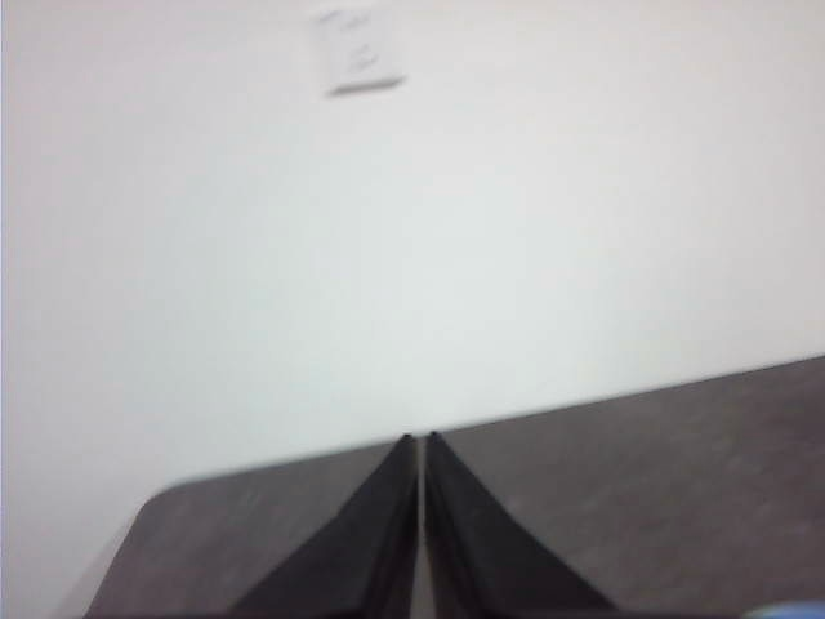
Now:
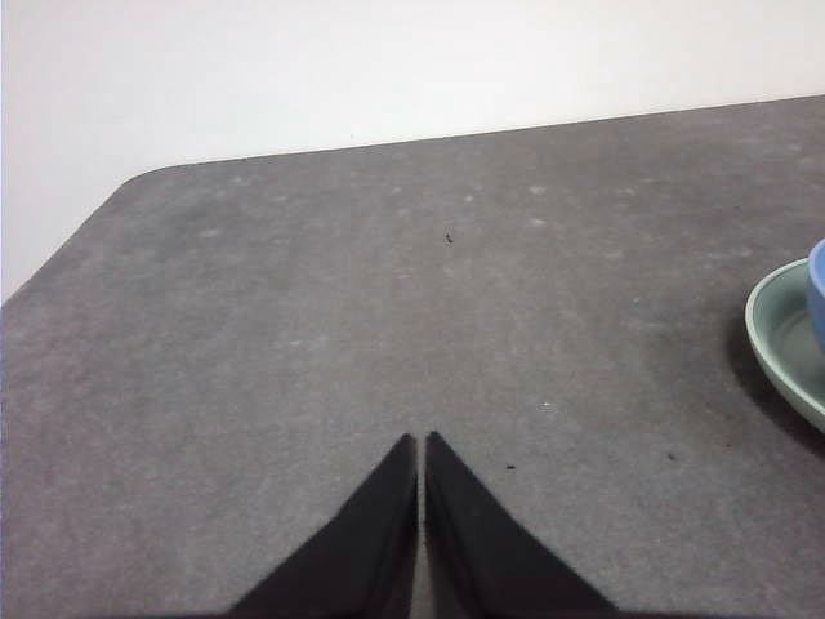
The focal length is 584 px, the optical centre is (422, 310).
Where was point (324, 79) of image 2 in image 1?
[312, 404]
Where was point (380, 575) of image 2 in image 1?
on the gripper
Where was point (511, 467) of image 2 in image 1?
out of view
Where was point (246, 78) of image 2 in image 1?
[245, 410]
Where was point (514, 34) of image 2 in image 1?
[469, 356]
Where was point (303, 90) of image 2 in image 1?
[294, 415]
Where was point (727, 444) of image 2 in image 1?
out of view
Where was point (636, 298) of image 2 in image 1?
out of view
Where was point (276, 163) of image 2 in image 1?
[270, 479]
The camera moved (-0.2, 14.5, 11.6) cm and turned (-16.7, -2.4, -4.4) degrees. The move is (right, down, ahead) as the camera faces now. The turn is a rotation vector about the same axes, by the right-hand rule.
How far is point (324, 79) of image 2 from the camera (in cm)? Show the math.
In image 1: (312, 404)
Lens distortion: small
Without the rotation = (312, 404) rotated by (16.7, 2.4, 4.4) degrees = (337, 225)
Shift in y = 225 - 79 = 146 px
Pixels from centre = 225 - 310 = -85 px
Depth = (focal length * move down - pixels from centre * move ahead) / shift = (584 * 14.5 - (-85) * 11.6) / 146 = (8468 - (-986)) / 146 = 9454 / 146 = 64.8 cm
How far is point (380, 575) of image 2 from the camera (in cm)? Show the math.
In image 1: it moves with the camera, so can't triangulate
Depth: about 7.7 cm
